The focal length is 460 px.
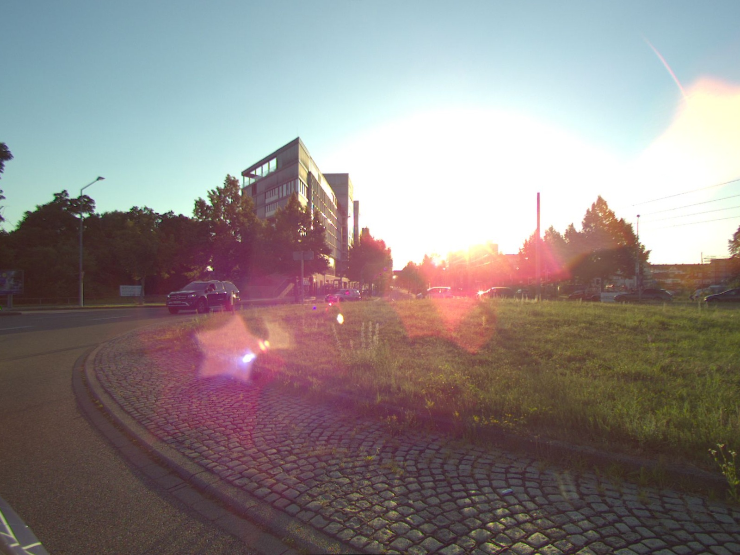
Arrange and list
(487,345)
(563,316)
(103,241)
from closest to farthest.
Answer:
(487,345) < (563,316) < (103,241)

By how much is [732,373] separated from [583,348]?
7.75ft

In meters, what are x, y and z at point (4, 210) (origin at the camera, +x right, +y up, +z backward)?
(-36.79, 6.53, -45.65)

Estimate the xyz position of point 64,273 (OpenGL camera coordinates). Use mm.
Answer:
(-33406, 438, -49703)

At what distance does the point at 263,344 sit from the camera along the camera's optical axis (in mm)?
9177

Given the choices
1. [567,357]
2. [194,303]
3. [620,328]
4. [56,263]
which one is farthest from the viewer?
[56,263]

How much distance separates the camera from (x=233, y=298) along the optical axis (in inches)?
719

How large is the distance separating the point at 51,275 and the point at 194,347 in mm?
50132

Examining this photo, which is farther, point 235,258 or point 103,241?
point 103,241

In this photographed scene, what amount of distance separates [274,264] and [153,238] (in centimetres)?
1315

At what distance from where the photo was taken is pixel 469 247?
5728 cm

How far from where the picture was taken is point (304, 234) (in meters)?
54.8

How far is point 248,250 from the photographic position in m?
46.4

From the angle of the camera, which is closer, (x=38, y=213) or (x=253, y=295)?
(x=38, y=213)

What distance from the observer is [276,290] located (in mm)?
77770

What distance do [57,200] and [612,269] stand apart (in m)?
81.4

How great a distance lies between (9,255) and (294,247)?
29013 millimetres

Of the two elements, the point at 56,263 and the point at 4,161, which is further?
the point at 56,263

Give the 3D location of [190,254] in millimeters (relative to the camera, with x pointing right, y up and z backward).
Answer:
(-18337, 2258, -46579)

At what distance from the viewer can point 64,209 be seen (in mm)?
69016

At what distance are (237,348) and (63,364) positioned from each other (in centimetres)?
327

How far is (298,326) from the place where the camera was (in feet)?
43.8

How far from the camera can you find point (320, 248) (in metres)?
55.1
